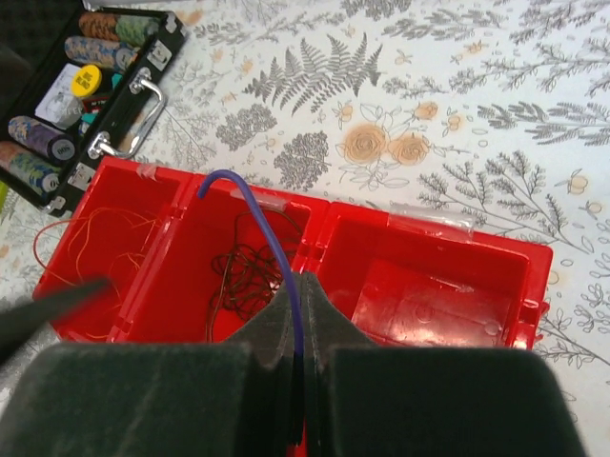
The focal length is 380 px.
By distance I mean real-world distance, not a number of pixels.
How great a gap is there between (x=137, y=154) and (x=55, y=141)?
11.4 centimetres

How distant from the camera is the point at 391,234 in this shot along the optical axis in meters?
0.22

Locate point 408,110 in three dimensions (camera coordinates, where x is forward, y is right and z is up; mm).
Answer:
(324, 89, 106)

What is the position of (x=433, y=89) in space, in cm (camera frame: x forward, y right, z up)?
(32.1, 11.0, 12.3)

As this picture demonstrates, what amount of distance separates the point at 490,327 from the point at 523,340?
77 mm

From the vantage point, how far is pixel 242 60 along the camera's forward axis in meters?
0.44

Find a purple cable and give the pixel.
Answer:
(272,238)

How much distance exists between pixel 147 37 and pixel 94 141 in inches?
5.91

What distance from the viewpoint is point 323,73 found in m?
0.38

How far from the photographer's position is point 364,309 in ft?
0.90

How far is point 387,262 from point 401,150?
100 mm

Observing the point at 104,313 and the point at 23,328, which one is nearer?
the point at 23,328

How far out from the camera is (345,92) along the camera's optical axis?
359 mm

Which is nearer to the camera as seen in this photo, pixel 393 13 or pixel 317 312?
pixel 317 312

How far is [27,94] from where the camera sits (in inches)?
21.85

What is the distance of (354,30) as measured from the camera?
383 mm

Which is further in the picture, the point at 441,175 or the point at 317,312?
the point at 441,175

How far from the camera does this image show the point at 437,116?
1.018 feet
